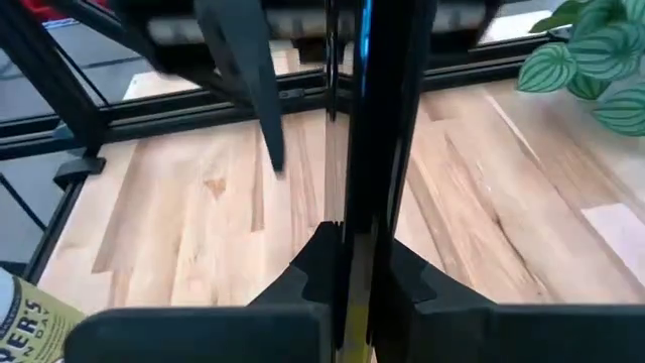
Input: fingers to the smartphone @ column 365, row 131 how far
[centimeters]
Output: I estimate 6.0 cm.
